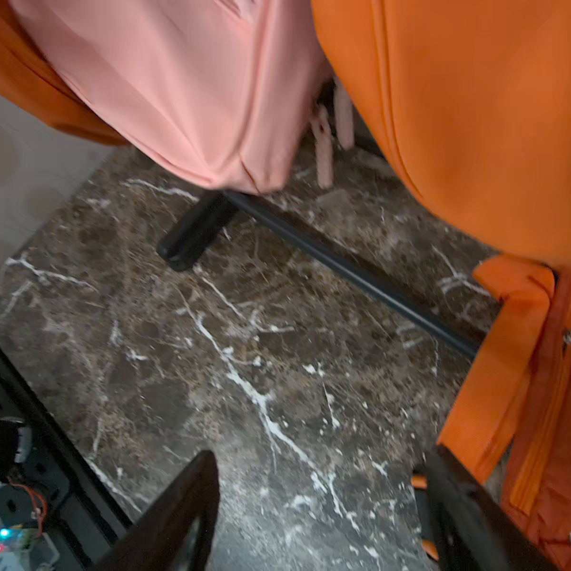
### If a vertical line through the gripper splits the frame and I delete the piece holding the orange strap @ (480, 425), is it the right or left piece that gets deleted?
Right

### Quick one, camera's view: which side of the orange strap @ (480, 425) is farther from the gripper, left or right?
Right

